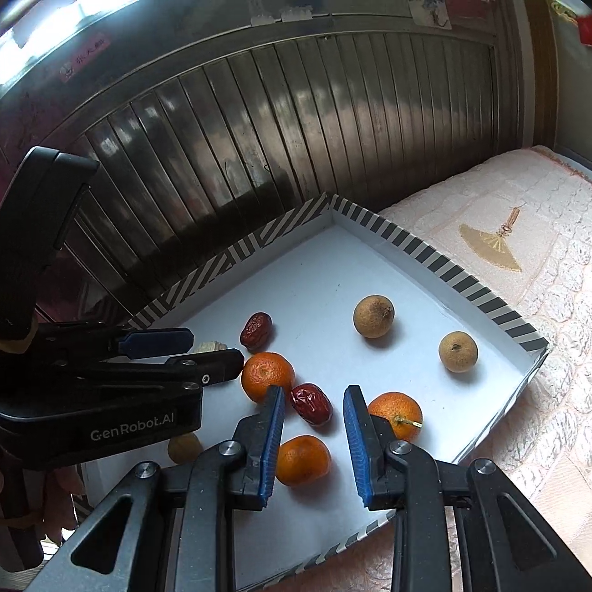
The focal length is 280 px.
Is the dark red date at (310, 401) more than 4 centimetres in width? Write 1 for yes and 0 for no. 0
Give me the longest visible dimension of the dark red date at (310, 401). Approximately 2.7 centimetres
